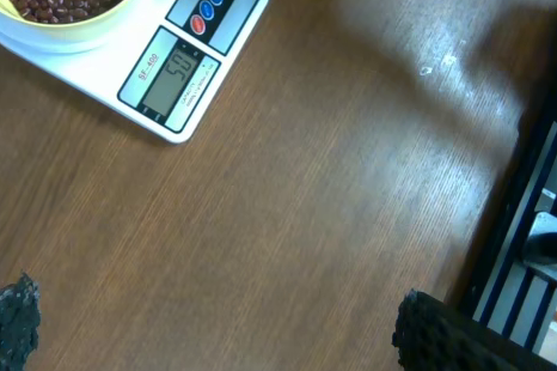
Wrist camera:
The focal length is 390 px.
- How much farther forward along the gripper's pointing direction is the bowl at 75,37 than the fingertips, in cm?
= 20.7
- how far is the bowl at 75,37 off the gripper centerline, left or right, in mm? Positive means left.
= +101
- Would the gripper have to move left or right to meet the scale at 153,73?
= left
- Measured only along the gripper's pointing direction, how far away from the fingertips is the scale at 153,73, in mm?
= 229
